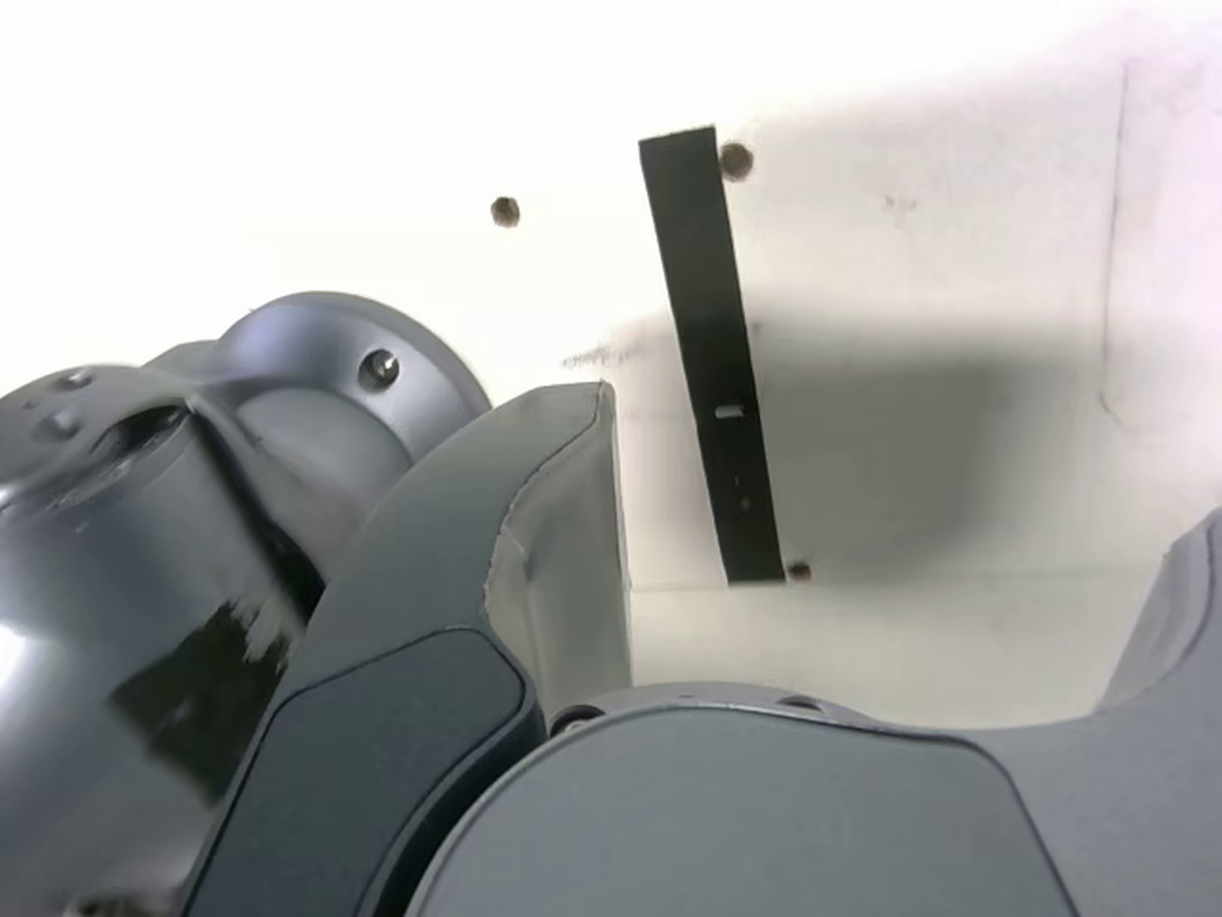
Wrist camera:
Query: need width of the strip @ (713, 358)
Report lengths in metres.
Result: Roughly 0.020 m.
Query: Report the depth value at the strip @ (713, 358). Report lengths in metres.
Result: I'd estimate 0.220 m.
